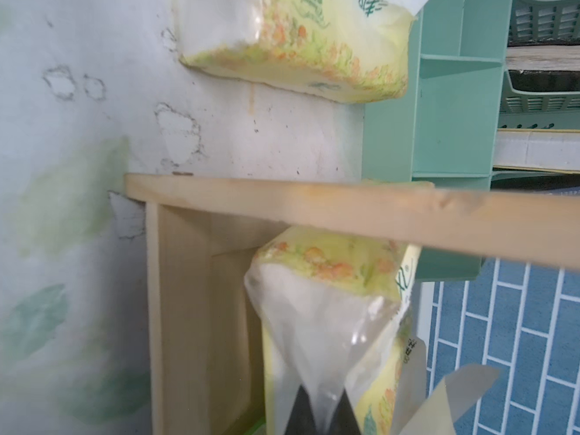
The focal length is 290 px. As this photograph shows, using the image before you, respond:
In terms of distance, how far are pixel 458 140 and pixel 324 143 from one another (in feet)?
0.445

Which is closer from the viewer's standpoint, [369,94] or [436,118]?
[369,94]

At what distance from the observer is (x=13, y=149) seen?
0.090 meters

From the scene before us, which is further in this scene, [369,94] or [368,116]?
[368,116]

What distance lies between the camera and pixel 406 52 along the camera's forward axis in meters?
0.170

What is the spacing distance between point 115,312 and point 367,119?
8.20 inches

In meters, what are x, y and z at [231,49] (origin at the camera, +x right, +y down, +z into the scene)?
(-0.020, -0.054, 0.105)

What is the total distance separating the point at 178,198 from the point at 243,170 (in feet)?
0.212

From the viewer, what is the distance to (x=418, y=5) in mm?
159

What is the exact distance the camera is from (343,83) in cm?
14.7

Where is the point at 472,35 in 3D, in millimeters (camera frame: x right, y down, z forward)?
(146, -136, 227)

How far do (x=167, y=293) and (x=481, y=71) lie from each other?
275 mm

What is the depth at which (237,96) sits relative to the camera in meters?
0.144

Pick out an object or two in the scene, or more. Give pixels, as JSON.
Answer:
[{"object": "pale yellow tissue pack", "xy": [338, 272]}]

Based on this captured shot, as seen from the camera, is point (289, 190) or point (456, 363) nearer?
point (289, 190)

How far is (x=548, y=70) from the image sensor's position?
285mm

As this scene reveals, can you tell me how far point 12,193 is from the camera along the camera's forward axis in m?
0.090

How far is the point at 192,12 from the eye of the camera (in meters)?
0.110
